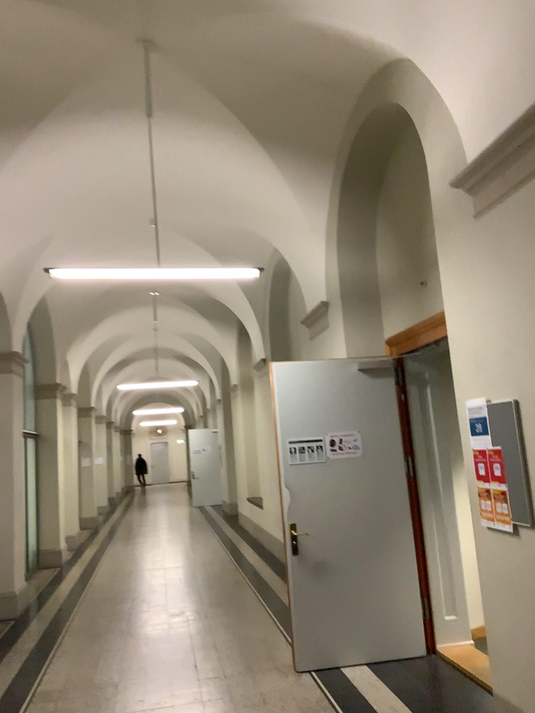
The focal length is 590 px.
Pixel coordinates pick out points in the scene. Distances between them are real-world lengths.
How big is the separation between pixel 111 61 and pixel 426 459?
404 cm

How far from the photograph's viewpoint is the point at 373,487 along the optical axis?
15.5 feet

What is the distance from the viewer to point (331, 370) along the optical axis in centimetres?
487

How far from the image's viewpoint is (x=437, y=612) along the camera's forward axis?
4680 millimetres

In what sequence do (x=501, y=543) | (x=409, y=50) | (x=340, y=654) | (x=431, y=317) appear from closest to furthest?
(x=501, y=543)
(x=409, y=50)
(x=431, y=317)
(x=340, y=654)

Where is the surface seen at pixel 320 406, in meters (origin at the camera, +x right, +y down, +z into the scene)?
(0.44, 0.47, 4.78)

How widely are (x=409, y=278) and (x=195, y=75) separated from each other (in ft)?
7.93

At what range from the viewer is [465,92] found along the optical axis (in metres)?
3.02

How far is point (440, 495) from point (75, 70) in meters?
4.47

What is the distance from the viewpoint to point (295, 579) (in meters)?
4.51

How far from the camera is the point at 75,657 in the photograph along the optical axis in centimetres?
470

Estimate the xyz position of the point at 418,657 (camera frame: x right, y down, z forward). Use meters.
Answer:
(1.12, 2.28, 4.39)

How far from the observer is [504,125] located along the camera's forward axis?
2756 mm

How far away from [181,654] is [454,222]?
12.5ft

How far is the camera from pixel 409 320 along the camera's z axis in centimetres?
460

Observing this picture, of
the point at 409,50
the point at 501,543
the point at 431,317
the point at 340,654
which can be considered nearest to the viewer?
the point at 501,543

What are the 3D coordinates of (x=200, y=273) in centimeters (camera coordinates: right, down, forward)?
(-48, -55, 433)

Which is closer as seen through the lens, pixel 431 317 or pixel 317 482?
pixel 431 317

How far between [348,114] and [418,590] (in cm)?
385

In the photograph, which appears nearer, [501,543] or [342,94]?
[501,543]

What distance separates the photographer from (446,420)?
498 centimetres

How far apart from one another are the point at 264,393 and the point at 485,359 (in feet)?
7.14
